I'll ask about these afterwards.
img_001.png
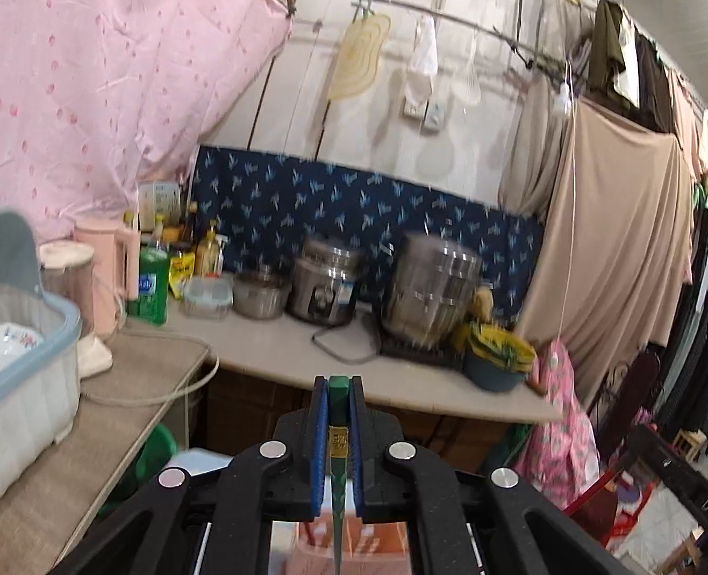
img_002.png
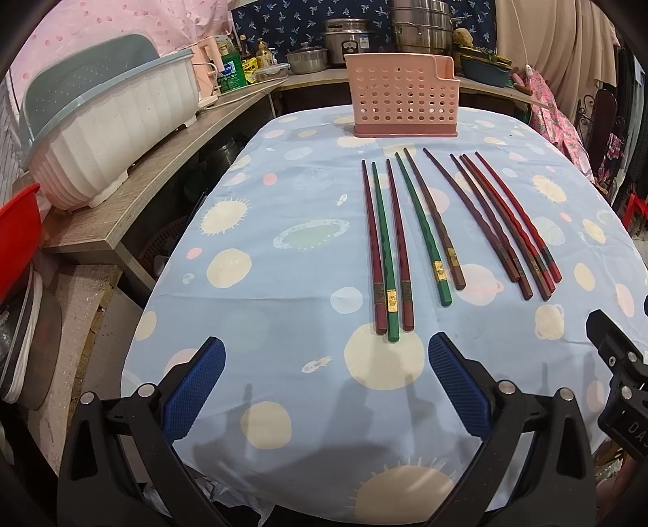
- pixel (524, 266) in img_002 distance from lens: 18 centimeters
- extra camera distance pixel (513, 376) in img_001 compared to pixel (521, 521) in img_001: 83 centimeters
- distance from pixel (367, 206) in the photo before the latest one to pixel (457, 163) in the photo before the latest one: 46 centimeters
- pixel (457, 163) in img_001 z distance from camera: 130 centimeters
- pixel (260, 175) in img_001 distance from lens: 118 centimeters
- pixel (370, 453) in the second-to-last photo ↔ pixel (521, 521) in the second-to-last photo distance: 4 centimeters
